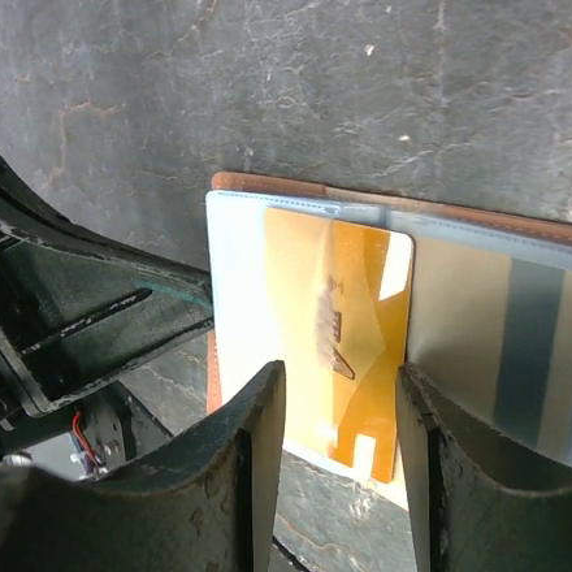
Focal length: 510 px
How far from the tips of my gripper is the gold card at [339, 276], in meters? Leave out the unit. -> 0.029
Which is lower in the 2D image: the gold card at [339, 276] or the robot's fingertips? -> the robot's fingertips
